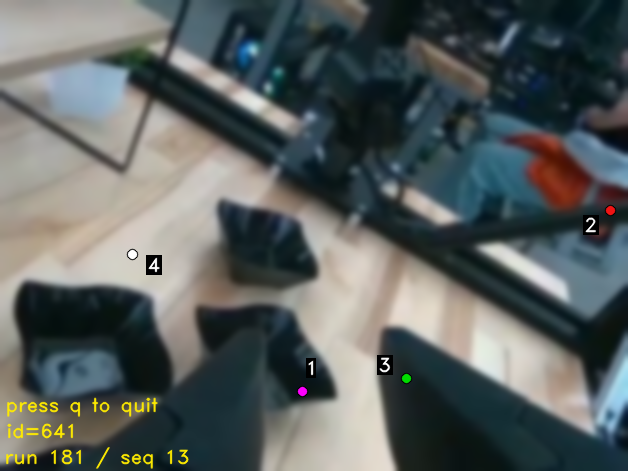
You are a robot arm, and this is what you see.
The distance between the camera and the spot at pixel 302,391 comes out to 416 millimeters.
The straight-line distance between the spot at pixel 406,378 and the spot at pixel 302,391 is 338 millimeters.
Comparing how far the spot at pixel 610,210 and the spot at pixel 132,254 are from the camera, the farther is the spot at pixel 610,210.
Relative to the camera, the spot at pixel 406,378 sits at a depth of 91 millimeters.
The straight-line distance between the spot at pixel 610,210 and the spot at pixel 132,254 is 481 millimeters.
